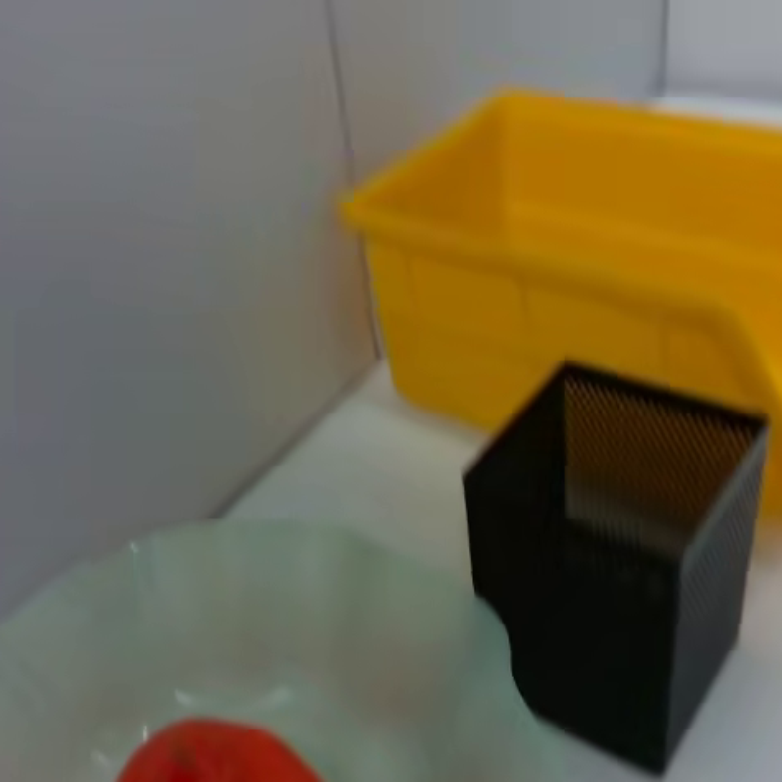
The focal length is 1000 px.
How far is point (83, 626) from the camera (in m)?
0.389
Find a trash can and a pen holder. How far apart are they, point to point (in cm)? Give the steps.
Trash can: pixel (598, 307), depth: about 40.3 cm
Pen holder: pixel (623, 568), depth: about 30.2 cm
Gap across the image: about 9.0 cm
Depth gap = 40.3 - 30.2 = 10.1 cm
Straight-line distance = sqrt(gap across the image^2 + depth gap^2) = sqrt(9.0^2 + 10.1^2) = 13.5 cm
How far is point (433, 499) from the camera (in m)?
0.477
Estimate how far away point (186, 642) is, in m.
0.401
